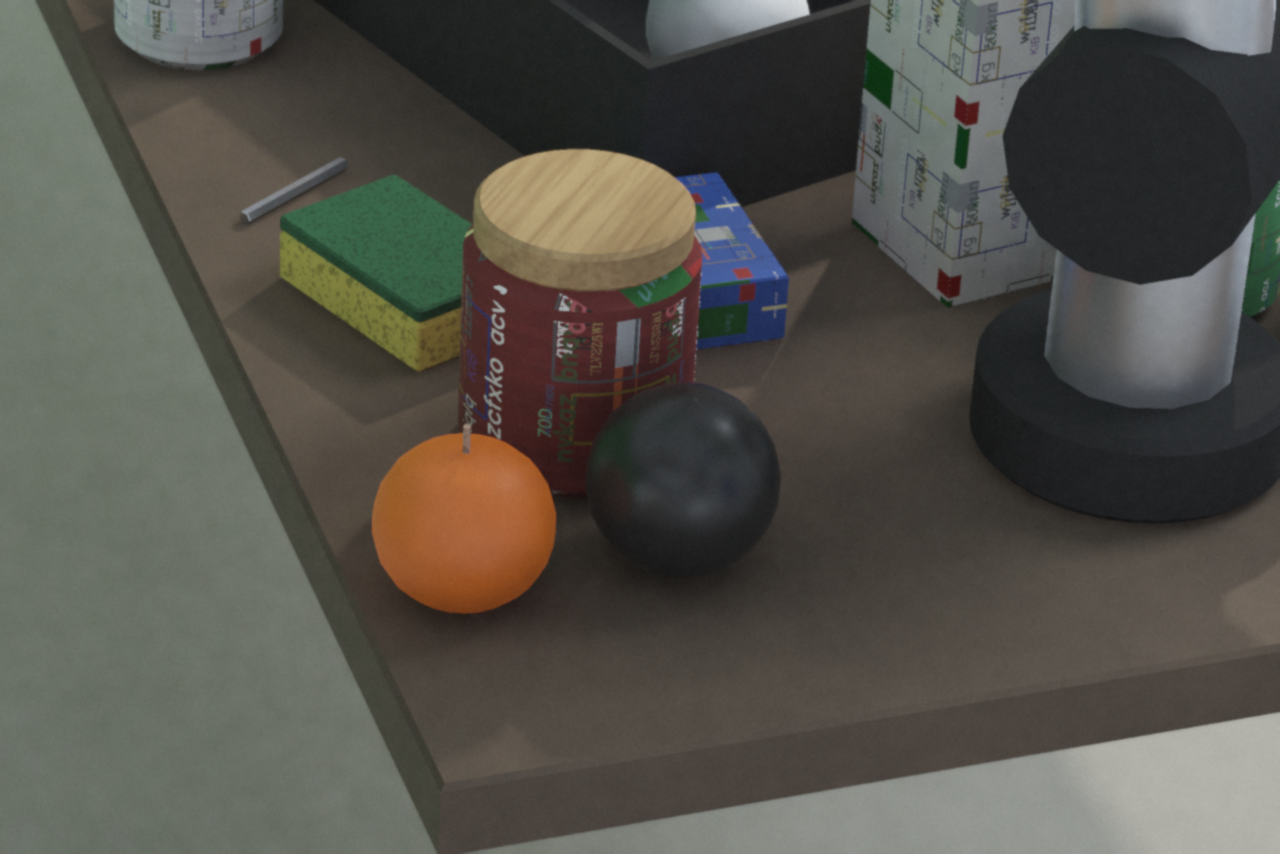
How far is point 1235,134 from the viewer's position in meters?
1.405

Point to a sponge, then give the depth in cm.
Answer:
(382, 266), 156.4 cm

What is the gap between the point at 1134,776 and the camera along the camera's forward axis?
2.504 m

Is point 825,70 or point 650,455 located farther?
point 825,70

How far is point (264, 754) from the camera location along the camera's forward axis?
248.1 centimetres

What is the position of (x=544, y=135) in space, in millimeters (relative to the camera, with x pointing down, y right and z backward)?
(-116, -38, -1679)

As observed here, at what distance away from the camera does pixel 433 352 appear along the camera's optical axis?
155.3 cm

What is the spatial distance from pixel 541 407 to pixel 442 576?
0.093 metres

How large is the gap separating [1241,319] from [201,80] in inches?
17.87

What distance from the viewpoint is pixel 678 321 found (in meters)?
1.465

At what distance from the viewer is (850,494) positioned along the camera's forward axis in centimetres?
150.1

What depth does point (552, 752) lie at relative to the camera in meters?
1.365

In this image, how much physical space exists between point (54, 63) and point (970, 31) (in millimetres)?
1735

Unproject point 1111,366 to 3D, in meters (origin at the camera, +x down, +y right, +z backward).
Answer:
(-0.021, 0.166, -1.488)

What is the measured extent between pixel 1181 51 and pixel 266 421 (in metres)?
0.357

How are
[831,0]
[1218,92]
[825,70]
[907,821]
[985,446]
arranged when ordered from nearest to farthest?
[1218,92]
[985,446]
[825,70]
[831,0]
[907,821]

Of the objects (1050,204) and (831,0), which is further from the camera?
(831,0)

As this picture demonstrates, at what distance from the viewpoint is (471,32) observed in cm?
170.3
